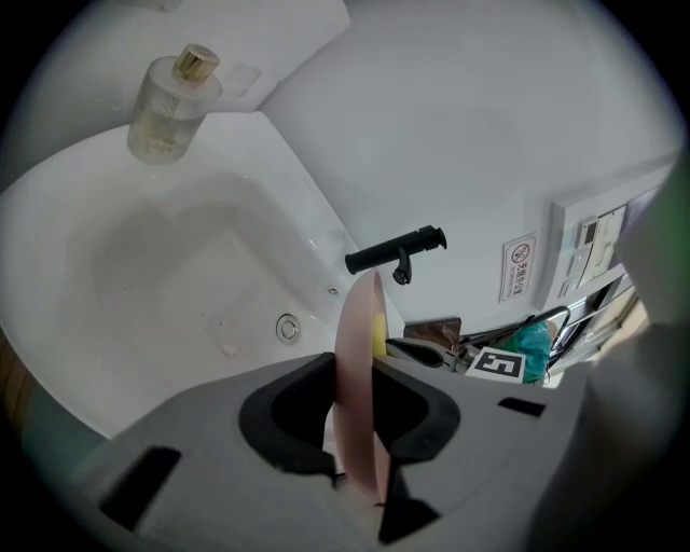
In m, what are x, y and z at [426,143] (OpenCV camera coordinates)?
(0.154, -0.248, 0.239)

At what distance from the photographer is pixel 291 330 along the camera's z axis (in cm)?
31.8

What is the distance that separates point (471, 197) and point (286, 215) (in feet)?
1.241

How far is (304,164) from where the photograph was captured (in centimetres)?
29.2

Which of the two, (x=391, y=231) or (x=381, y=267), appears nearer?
(x=391, y=231)

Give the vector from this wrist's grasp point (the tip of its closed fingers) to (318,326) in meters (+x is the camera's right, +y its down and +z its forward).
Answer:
(-0.071, 0.069, 0.266)

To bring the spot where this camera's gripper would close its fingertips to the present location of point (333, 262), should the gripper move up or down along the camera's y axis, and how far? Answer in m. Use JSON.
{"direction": "up", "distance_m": 0.077}

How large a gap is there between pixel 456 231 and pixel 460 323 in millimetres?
368

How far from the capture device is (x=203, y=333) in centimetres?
17.3

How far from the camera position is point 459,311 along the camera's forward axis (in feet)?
1.657

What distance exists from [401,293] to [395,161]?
14.60 inches

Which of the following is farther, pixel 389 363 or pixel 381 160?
pixel 381 160

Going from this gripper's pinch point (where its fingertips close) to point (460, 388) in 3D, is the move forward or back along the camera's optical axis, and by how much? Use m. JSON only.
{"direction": "back", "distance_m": 0.060}

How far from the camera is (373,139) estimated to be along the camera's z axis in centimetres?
25.1

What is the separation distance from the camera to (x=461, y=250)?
369mm

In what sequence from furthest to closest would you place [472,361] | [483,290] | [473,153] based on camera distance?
[483,290] > [473,153] > [472,361]

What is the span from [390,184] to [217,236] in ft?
1.098

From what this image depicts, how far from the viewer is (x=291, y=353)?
304 mm

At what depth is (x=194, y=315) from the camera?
6.69 inches

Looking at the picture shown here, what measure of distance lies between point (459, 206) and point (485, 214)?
0.243 feet

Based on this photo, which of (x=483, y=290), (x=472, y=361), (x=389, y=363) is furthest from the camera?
(x=483, y=290)

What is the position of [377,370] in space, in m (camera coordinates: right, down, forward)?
(0.018, 0.052, 0.080)

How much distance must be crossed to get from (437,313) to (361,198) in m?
0.464

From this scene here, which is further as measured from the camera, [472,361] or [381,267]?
[381,267]

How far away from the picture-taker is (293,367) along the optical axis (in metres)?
0.078

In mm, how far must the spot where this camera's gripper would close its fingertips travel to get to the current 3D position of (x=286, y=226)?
211

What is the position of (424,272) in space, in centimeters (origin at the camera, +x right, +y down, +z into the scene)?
(22.4, -0.8, 43.3)
